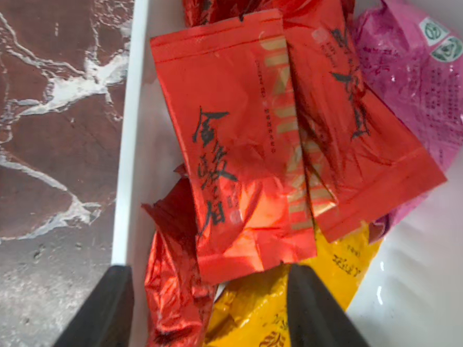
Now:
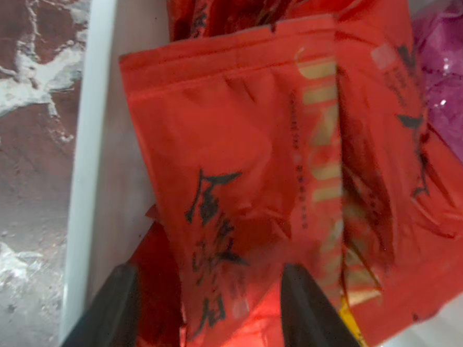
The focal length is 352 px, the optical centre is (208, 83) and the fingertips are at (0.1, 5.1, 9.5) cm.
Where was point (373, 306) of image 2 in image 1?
[331, 215]
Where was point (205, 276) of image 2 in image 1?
[207, 184]
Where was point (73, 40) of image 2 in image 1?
[122, 49]
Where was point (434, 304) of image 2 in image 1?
[378, 215]
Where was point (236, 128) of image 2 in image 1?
[221, 83]
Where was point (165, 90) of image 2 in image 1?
[178, 58]
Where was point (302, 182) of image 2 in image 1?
[269, 119]
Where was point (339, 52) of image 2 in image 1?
[288, 33]
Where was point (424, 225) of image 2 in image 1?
[366, 156]
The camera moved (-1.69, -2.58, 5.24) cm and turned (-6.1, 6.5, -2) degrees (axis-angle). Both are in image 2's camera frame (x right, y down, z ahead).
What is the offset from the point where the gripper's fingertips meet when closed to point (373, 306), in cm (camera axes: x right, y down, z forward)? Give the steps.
Match in image 1: (331, 215)
Lens distortion: small
Corrected for the turn = (331, 215) rotated by (6.1, -6.5, 2) degrees = (281, 174)
Parallax in y = 174 - 306 = -132 px
Pixels from centre = 174 - 83 = 91 px
Depth = (focal length × move down - pixels from centre × move ahead) / parallax = (352 × (-2.58) - 91 × 5.24) / (-132) = (-908.16 - 476.84) / (-132) = -1385 / (-132) = 10.5 cm
Right of the camera ≈ 4.9 cm
Down from the camera ≈ 6.2 cm
From the fingertips = (right, down, depth) - fingertips = (4.9, 6.2, 10.5) - (0.1, 5.1, 9.5) = (4.8, 1.1, 1.0) cm
Is that point where the fingertips would close? maybe
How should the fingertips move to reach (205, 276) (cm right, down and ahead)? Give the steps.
Match in image 1: (207, 184)
Lens distortion: small
Corrected for the turn = (207, 184) rotated by (6.1, -6.5, 2) degrees = (165, 144)
Parallax in y = 144 - 276 = -132 px
Pixels from centre = 144 - 83 = 61 px
Depth = (focal length × move down - pixels from centre × move ahead) / parallax = (352 × (-2.58) - 61 × 5.24) / (-132) = (-908.16 - 319.64) / (-132) = -1227.8 / (-132) = 9.3 cm
Right of the camera ≈ -0.1 cm
Down from the camera ≈ 4.8 cm
From the fingertips = (right, down, depth) - fingertips = (-0.1, 4.8, 9.3) - (0.1, 5.1, 9.5) = (-0.2, -0.3, -0.2) cm
Is that point where the fingertips would close? yes
